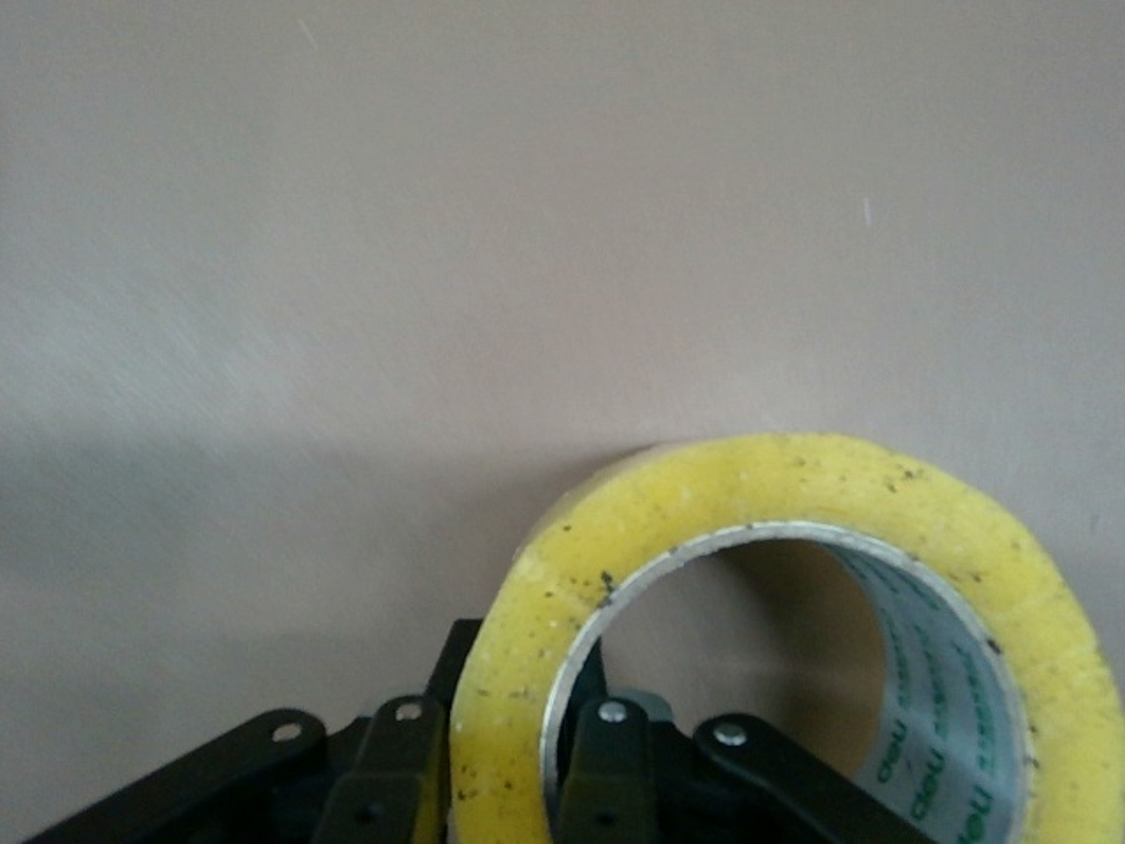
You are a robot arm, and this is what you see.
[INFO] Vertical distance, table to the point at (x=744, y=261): 0.0 centimeters
